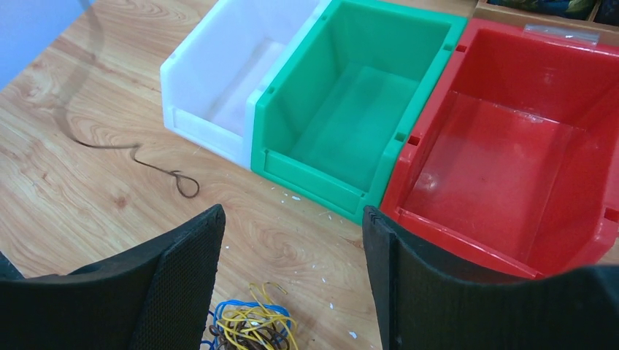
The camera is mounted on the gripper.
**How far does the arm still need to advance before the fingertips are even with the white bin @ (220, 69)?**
9.4 in

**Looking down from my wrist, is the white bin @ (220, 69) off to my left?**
yes

